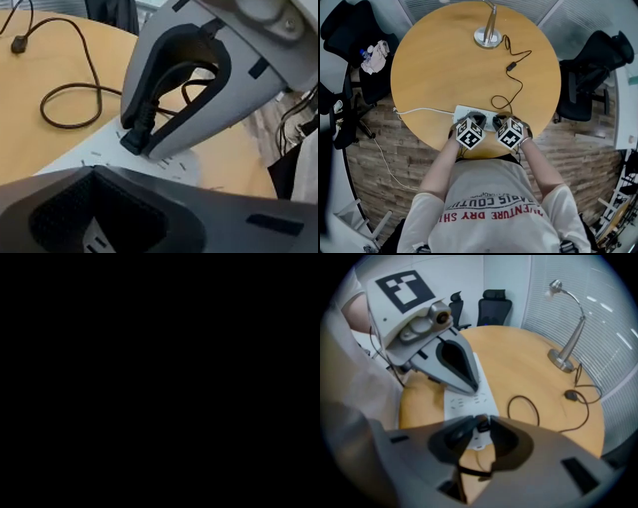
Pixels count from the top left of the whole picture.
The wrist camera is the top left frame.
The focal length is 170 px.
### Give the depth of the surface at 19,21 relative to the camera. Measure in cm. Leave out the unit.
32.4

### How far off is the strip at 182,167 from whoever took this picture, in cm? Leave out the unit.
16.3

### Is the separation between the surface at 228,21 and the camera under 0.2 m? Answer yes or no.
yes

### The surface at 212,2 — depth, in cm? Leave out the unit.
9.1

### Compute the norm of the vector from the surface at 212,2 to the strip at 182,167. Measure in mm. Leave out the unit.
129

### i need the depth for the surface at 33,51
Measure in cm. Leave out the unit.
23.2

